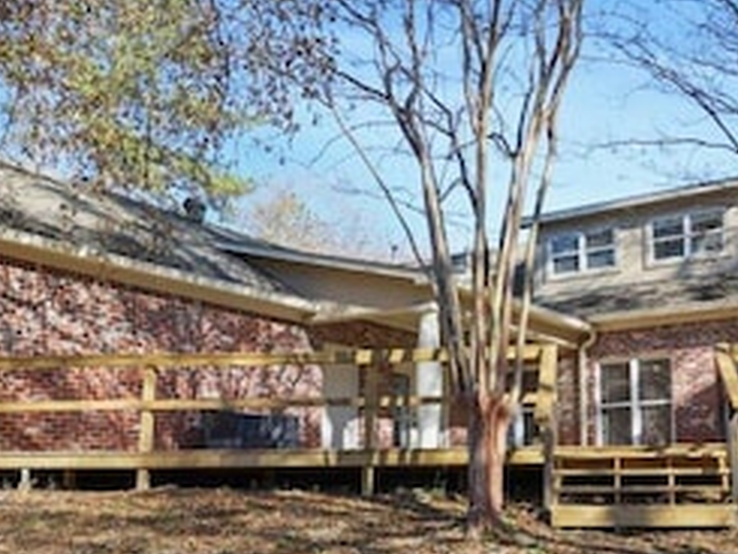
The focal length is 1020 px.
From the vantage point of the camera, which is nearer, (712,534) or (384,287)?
(712,534)

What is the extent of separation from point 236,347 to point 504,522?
7.86 meters

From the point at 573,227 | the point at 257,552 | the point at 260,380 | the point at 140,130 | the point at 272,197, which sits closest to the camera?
the point at 257,552

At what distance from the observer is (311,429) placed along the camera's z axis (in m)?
14.9

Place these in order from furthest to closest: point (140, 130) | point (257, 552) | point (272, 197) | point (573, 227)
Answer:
point (272, 197) > point (573, 227) > point (140, 130) > point (257, 552)

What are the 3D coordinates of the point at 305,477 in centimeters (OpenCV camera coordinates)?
(-66, 219, 1115)

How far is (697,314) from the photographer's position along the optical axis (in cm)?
1438

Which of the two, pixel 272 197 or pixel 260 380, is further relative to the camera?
pixel 272 197

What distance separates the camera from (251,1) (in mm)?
8876

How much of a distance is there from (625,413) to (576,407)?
782 mm

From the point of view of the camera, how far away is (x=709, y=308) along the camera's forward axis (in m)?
14.1

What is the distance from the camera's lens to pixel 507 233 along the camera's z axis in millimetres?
7437

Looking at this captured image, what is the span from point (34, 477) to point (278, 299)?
162 inches

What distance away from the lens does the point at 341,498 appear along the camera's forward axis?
931 centimetres

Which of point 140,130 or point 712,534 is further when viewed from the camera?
point 140,130

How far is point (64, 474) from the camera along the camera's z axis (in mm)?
11871

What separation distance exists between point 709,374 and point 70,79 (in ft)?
30.3

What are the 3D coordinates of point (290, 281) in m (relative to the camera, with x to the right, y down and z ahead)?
(-1.17, 0.12, 16.75)

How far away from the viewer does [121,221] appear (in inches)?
590

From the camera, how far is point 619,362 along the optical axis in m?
15.3

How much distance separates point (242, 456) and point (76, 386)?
343 cm

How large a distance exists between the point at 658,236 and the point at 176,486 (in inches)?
366

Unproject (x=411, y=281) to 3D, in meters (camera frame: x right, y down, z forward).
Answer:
(0.64, 0.09, 14.71)
